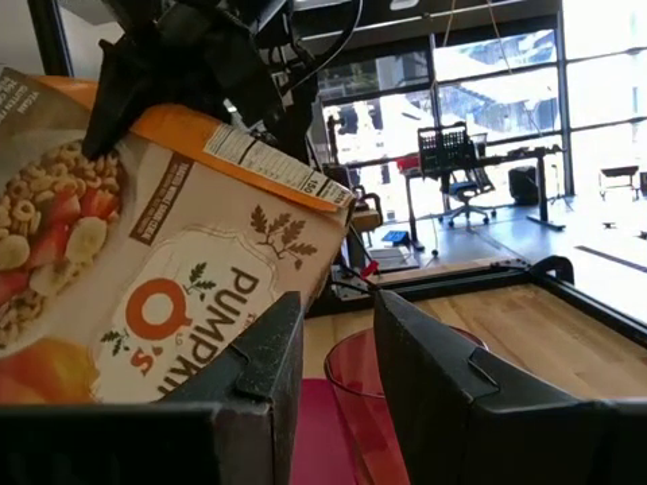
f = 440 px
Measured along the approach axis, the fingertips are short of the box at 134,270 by 15 cm.
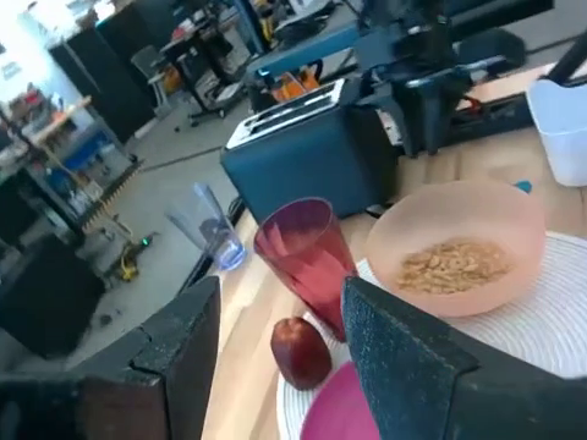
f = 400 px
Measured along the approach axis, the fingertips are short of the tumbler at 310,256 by 24 cm.
